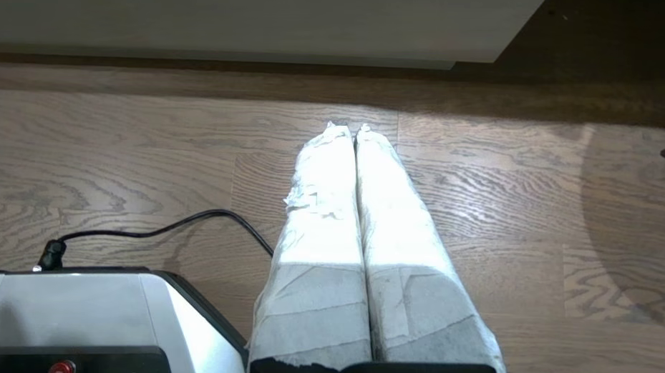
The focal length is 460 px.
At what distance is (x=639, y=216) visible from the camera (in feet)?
2.792

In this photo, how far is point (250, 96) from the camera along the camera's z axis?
88.6 cm

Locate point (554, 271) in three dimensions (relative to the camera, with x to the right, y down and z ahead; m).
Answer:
(0.389, 0.148, 0.832)

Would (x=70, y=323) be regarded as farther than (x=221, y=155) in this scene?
No

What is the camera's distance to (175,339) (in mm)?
566

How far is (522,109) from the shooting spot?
0.877 metres

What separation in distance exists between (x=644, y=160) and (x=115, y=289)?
90.9 cm

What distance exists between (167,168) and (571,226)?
0.743 metres

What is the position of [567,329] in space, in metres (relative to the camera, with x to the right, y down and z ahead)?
(0.406, 0.246, 0.823)

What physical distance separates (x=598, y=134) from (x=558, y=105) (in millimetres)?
89

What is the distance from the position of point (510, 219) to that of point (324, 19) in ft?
1.569

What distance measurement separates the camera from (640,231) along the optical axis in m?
0.848

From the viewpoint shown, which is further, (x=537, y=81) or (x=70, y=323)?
(x=537, y=81)

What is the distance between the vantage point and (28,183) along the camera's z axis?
0.850 meters

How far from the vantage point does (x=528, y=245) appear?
83.6 cm

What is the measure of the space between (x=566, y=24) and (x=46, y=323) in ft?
3.301

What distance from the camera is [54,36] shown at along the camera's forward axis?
785 millimetres

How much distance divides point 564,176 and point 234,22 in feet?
2.096

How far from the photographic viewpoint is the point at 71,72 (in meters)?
0.893

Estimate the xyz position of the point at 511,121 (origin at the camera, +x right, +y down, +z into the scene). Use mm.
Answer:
(334, -123, 874)
